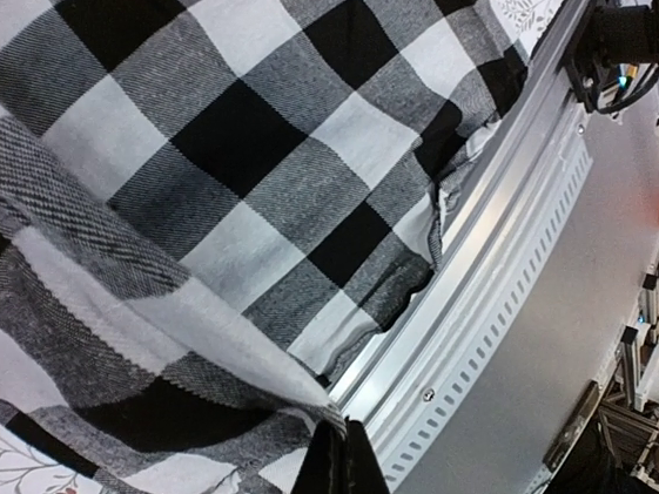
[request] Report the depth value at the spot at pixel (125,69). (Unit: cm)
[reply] 12.9 centimeters.
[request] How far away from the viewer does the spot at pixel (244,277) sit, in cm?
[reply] 15.8 centimeters.
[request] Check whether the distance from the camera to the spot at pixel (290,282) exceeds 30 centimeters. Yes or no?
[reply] No.
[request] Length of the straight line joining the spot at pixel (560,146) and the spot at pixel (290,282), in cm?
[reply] 27.3 centimeters.
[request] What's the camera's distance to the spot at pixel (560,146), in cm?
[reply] 30.3 centimeters.
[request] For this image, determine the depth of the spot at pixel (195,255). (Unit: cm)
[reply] 14.8 centimeters.
